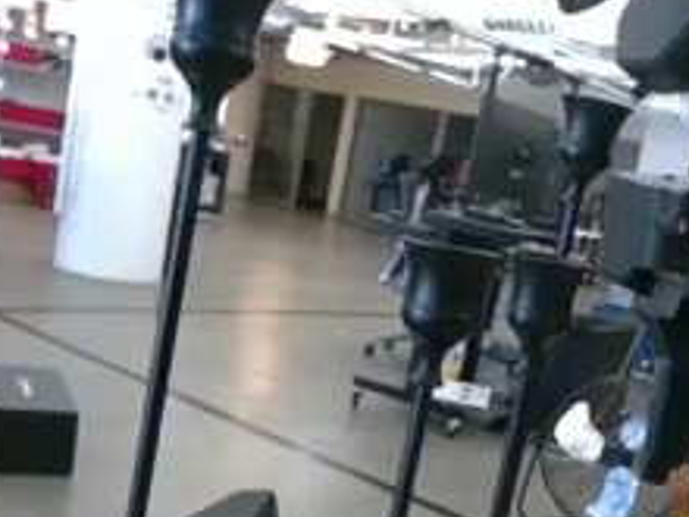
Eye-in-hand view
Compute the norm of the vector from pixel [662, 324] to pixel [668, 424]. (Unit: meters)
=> 0.045m
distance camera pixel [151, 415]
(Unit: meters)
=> 0.313m
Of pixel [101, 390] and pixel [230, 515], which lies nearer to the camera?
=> pixel [230, 515]
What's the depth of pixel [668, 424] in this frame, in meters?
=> 0.430m
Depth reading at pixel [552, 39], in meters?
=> 5.686m
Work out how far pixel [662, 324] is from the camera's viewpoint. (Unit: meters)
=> 0.426m
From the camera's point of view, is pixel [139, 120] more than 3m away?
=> yes
